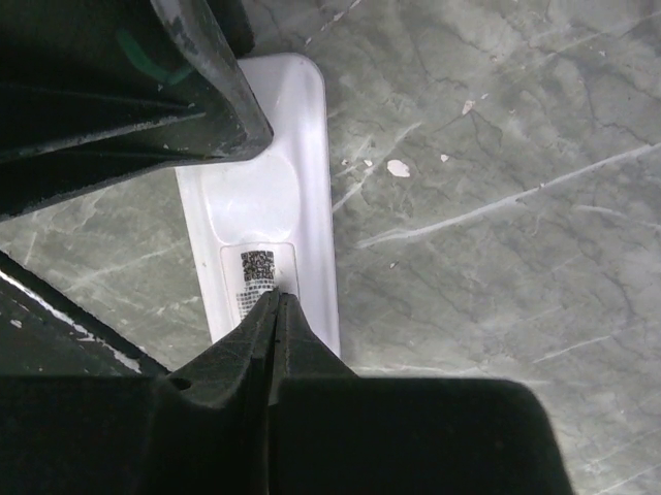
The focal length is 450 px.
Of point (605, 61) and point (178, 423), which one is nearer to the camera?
point (178, 423)

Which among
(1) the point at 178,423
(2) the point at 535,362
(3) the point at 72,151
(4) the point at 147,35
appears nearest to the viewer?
(1) the point at 178,423

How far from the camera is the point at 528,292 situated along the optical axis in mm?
179

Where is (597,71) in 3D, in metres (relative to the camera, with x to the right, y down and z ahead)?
(0.081, -0.053, 0.141)

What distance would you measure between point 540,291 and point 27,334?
0.709ft

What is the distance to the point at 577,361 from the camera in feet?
0.64

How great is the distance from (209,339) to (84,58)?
0.463 ft

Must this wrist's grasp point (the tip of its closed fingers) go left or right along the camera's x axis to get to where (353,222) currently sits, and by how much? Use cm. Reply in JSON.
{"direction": "right", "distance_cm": 2.5}

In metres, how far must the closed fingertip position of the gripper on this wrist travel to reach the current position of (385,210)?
0.05

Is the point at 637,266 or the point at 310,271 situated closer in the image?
the point at 310,271

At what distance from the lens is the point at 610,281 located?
0.18 m

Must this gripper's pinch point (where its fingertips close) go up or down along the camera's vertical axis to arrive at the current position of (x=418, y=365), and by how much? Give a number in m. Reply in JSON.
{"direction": "down", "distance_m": 0.033}

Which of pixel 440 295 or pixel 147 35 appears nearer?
pixel 147 35

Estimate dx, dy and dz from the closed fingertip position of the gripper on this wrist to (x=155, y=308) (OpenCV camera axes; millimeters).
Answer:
(-56, 8, 33)

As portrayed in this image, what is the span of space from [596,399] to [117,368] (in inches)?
8.47

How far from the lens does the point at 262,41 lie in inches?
5.31

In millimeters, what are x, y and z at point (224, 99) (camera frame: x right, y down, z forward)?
(-23, -31, 93)

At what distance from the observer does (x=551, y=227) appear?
16.6 centimetres

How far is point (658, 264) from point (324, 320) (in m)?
0.12

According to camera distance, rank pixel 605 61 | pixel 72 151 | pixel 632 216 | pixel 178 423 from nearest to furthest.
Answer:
1. pixel 178 423
2. pixel 72 151
3. pixel 605 61
4. pixel 632 216

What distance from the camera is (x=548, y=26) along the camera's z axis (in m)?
0.14

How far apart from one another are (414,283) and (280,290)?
56 mm

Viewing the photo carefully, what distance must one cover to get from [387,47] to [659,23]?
7.8 cm

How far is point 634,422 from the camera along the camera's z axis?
213 millimetres

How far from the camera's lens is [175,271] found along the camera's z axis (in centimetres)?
17.3

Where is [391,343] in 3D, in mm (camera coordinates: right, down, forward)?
(25, 40, 191)

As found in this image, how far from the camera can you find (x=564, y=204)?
0.16 metres
